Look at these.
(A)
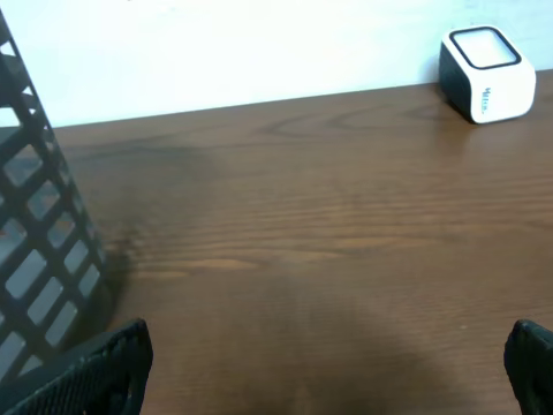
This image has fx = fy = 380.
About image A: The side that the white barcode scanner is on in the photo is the right.
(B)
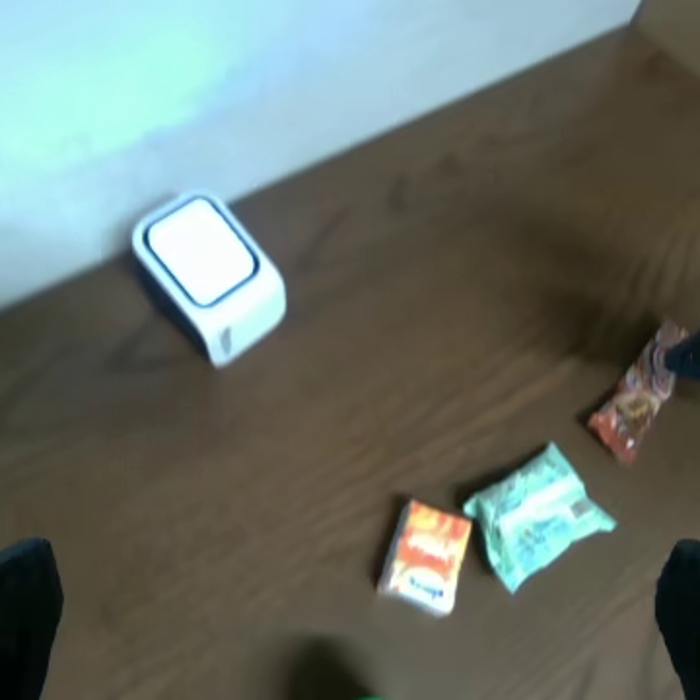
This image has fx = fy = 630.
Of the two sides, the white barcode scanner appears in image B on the left.
